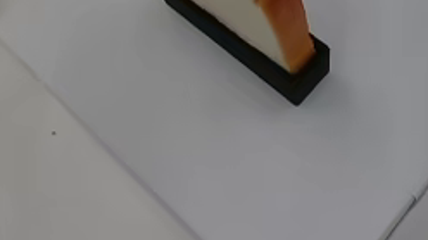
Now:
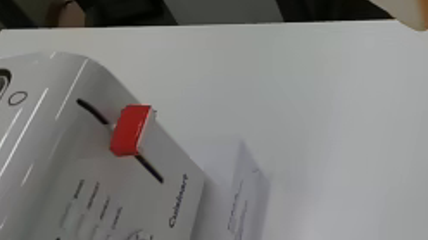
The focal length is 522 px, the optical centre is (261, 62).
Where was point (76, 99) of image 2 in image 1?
out of view
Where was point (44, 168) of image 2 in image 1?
out of view
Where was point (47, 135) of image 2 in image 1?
out of view
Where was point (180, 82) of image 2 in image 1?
out of view
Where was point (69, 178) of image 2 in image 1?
out of view
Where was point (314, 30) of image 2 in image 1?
out of view
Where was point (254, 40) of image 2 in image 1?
out of view
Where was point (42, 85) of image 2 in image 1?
out of view
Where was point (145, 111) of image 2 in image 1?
out of view
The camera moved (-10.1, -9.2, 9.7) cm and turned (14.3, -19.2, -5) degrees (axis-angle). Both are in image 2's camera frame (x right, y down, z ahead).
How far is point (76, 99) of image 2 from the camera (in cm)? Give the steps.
Same point in image 1: out of view, so can't triangulate
Depth ~ 33.0 cm
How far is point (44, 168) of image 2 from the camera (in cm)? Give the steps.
Same point in image 1: out of view, so can't triangulate
Depth ~ 29.6 cm
